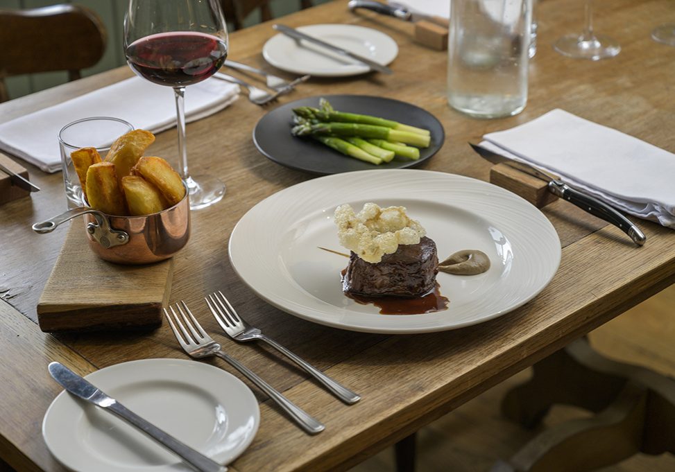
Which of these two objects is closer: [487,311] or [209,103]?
[487,311]

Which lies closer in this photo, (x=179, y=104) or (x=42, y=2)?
(x=179, y=104)

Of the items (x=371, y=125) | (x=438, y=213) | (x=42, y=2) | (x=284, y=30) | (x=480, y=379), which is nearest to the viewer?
(x=480, y=379)

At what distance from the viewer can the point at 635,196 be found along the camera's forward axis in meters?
1.11

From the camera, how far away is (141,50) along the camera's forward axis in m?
1.06

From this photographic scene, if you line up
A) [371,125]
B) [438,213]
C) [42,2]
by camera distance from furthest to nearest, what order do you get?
[42,2], [371,125], [438,213]

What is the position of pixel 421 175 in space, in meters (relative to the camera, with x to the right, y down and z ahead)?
(0.12, -0.09, 1.14)

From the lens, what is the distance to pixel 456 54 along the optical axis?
4.57ft

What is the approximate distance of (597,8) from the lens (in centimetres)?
191

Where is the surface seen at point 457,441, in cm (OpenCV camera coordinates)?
(30, 52, 202)

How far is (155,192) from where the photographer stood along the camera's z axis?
0.94 metres

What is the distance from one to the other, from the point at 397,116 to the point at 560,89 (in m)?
0.35

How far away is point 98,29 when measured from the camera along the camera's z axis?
1.76 meters

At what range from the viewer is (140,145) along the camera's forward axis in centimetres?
96

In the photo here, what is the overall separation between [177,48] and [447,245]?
438 millimetres

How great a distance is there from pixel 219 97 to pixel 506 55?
1.66ft

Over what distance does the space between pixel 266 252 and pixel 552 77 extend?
0.84 metres

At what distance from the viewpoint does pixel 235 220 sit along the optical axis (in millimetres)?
1126

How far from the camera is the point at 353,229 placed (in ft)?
2.93

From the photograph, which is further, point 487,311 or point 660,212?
point 660,212

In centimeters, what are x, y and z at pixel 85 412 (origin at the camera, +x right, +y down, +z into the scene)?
(-24, 17, 75)

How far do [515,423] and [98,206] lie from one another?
57.5 inches

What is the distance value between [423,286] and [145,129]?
26.2 inches
